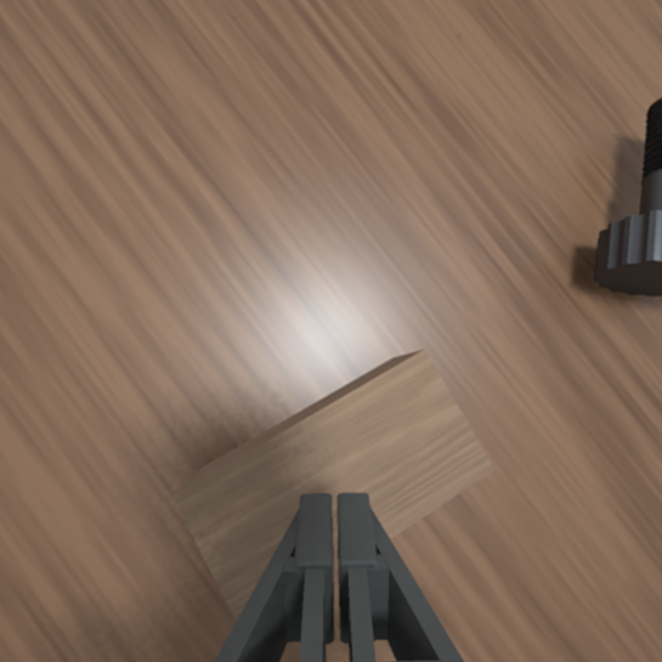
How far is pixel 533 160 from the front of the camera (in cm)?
20.0

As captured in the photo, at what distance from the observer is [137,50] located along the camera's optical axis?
188mm

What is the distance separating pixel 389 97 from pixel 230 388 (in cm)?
14.8

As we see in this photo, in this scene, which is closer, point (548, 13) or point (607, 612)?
point (607, 612)

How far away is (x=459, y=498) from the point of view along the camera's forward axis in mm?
177

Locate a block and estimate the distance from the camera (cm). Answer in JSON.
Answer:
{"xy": [334, 452], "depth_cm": 13.2}

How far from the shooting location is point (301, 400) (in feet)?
0.58

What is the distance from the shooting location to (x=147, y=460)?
16.7 centimetres

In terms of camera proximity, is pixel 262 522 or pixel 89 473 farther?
pixel 89 473

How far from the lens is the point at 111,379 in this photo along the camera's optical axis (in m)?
0.17

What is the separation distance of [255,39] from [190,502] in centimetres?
19.4

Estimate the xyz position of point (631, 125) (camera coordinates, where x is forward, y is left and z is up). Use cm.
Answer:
(20.7, -14.5, 9.9)

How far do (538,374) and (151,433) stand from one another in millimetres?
163

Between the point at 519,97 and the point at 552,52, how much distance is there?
0.03 meters

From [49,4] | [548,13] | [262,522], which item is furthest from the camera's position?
[548,13]

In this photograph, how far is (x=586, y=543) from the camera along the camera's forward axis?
18.0 cm

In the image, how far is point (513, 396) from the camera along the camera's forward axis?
18.5 centimetres

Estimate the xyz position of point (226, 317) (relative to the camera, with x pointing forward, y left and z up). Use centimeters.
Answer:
(17.7, 4.3, 0.5)
